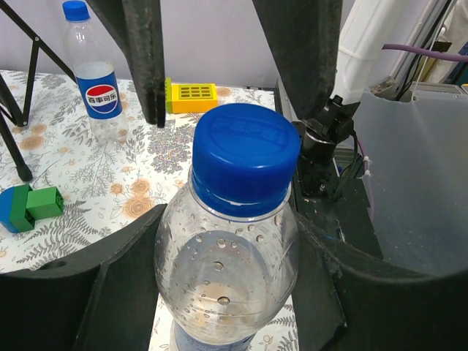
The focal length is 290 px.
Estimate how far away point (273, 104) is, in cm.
66.8
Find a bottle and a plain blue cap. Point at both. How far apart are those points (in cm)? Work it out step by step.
Bottle: at (91, 67), depth: about 42.5 cm
Plain blue cap: at (246, 145), depth: about 7.4 cm
Gap across the image: about 26.1 cm
Depth gap = 42.5 - 7.4 = 35.1 cm
Total distance = sqrt(gap across the image^2 + depth gap^2) = sqrt(26.1^2 + 35.1^2) = 43.7 cm
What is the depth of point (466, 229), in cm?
46.7
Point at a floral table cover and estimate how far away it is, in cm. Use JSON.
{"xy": [110, 184], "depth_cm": 47.9}
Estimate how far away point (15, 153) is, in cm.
44.6
